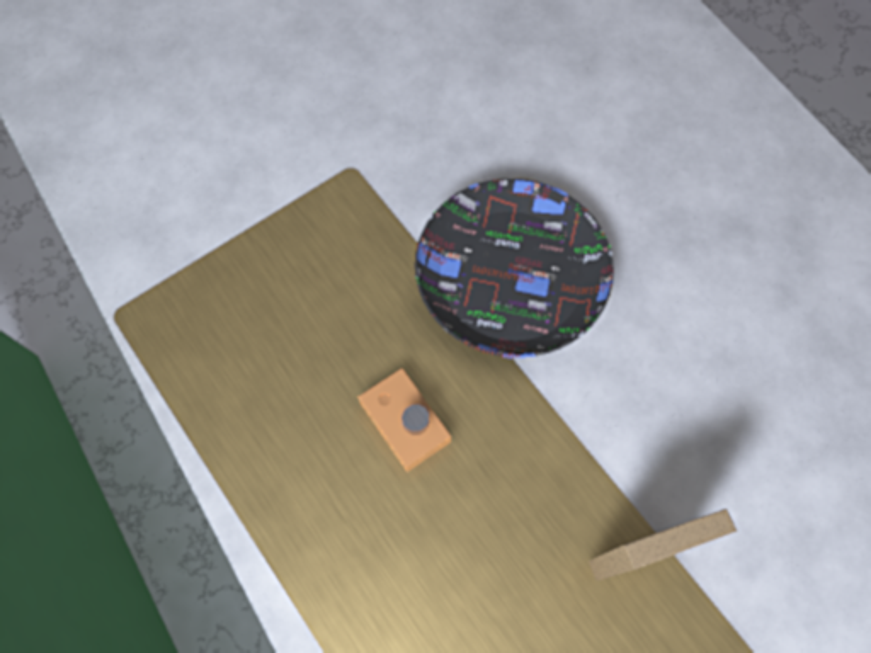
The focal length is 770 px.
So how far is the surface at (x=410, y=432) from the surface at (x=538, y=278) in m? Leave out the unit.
0.205

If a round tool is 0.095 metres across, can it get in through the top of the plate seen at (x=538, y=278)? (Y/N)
Y.

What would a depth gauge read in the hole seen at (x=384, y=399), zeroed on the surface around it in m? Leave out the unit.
0.004

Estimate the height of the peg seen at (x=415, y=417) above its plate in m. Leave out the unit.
0.015

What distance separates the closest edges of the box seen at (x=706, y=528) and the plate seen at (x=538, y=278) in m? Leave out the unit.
0.180

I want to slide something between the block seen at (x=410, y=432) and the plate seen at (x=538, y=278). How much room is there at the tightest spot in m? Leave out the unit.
0.053

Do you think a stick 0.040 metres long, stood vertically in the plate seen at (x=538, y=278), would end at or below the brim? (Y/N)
N.

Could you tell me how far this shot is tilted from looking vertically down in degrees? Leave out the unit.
21

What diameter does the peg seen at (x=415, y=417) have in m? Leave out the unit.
0.024

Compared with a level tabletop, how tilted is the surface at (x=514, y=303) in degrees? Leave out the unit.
0

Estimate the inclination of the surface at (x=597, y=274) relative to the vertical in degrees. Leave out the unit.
47

